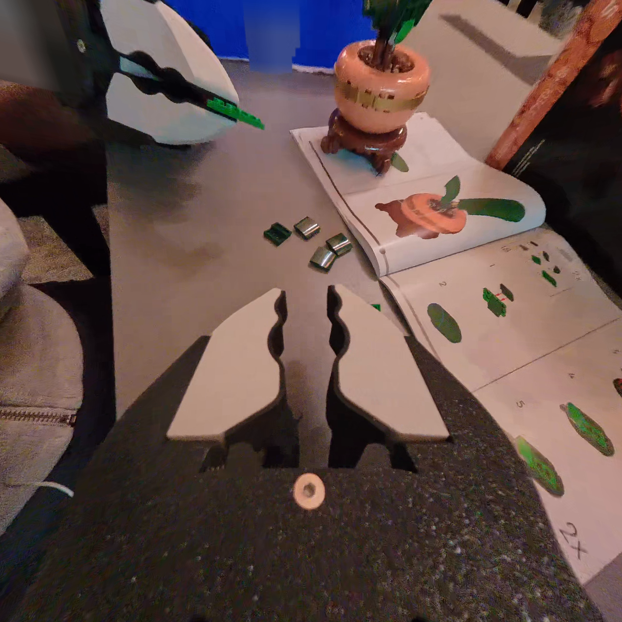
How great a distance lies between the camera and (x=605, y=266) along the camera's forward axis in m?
0.222

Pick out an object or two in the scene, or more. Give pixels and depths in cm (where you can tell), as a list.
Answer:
- lego flower pot [380,87]: 20.2 cm
- open instruction booklet [437,235]: 21.3 cm
- blue bin [235,27]

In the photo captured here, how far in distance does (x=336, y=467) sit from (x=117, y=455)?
11.7 cm

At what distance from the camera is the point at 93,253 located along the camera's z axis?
397 mm

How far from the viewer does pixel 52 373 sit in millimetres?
198

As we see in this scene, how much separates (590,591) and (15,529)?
1.111ft

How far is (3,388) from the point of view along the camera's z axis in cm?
16.6

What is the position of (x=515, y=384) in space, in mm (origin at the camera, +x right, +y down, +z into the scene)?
(137, 49, 176)

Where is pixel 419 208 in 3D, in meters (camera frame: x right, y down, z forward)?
(0.096, -0.090, 0.231)

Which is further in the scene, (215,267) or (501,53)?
(501,53)

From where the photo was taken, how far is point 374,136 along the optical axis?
245 millimetres

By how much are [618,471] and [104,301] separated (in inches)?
17.98

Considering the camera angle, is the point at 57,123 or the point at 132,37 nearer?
the point at 132,37

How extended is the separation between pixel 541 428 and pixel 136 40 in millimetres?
329

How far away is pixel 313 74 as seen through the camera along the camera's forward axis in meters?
0.343

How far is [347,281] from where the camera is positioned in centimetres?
20.1

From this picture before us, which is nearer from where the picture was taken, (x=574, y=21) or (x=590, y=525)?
(x=590, y=525)

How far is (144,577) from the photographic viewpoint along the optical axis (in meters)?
0.040
